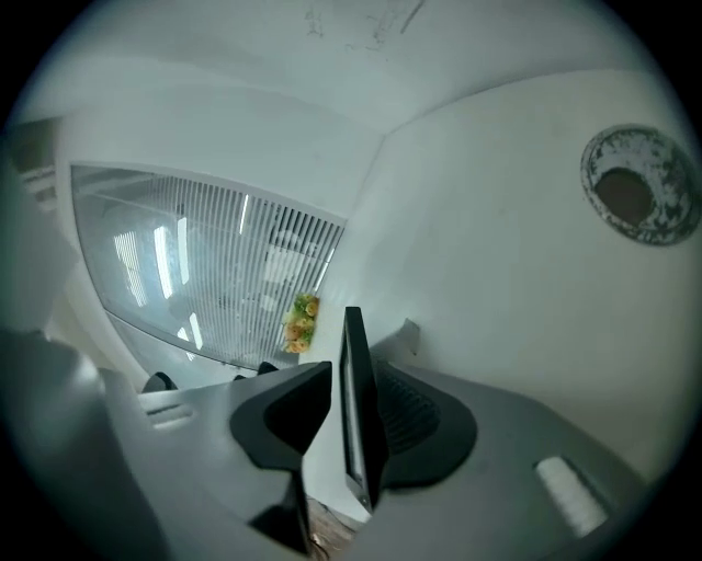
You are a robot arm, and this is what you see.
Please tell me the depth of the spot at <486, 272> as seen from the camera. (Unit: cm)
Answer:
9.4
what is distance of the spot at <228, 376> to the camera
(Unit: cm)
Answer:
106.3
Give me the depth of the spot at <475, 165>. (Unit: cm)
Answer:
11.6
